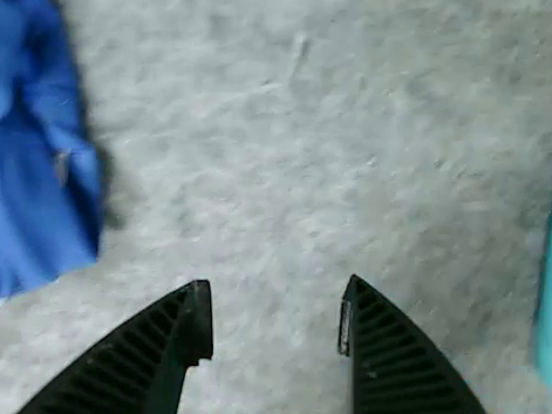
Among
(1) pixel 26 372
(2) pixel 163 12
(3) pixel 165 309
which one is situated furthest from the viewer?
(1) pixel 26 372

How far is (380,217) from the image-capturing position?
0.712ft

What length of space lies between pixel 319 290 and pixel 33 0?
153 millimetres

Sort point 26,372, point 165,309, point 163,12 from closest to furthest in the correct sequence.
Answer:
point 165,309
point 163,12
point 26,372

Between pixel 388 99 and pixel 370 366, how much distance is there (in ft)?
0.415

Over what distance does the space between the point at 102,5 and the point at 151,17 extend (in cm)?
1.7

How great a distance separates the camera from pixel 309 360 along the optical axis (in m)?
0.244

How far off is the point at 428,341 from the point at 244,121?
0.386 feet

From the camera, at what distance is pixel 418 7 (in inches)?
7.45

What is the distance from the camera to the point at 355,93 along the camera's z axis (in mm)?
200

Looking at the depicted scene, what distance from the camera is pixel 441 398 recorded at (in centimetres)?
9.1

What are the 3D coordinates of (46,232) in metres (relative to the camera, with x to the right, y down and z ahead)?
(-0.076, 0.009, 0.173)

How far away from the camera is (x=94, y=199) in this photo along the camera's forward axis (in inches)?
7.76

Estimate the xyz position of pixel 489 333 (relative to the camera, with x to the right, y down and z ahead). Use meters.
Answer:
(0.094, 0.056, 0.245)

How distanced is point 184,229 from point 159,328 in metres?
0.102

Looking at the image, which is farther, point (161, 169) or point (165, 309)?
point (161, 169)

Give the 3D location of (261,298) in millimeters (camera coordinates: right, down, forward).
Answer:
(-6, 39, 227)

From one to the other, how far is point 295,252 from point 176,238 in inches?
1.94

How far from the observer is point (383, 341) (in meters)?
0.106

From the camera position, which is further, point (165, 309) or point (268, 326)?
point (268, 326)

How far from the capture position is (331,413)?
258mm

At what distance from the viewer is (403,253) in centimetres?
22.5
